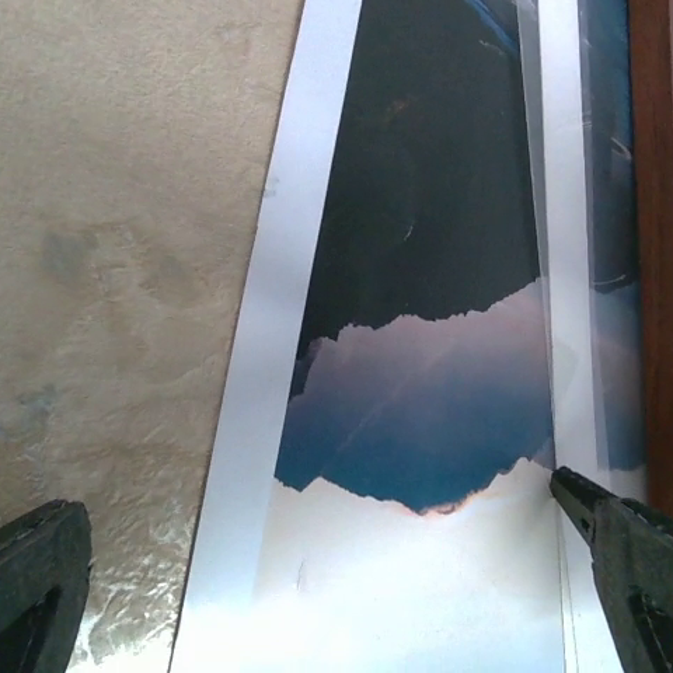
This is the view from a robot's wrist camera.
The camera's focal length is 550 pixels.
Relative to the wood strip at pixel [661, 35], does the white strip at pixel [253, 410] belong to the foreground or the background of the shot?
the foreground
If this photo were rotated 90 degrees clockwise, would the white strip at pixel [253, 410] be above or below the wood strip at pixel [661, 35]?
above
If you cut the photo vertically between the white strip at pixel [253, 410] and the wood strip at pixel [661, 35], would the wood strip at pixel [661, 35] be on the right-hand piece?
yes
